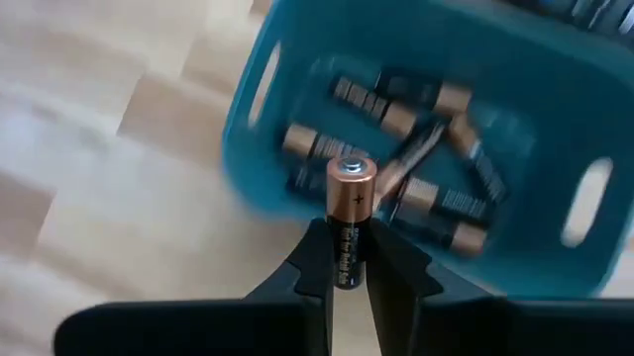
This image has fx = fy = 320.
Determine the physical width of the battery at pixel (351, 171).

About 0.5 in

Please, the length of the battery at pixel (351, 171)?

About 1.6 in

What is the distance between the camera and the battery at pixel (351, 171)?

About 3.8 in

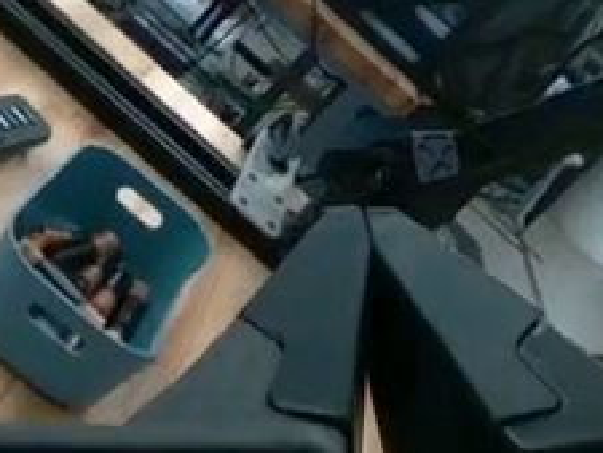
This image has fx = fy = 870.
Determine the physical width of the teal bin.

About 4.2 in

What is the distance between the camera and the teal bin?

About 16.1 in

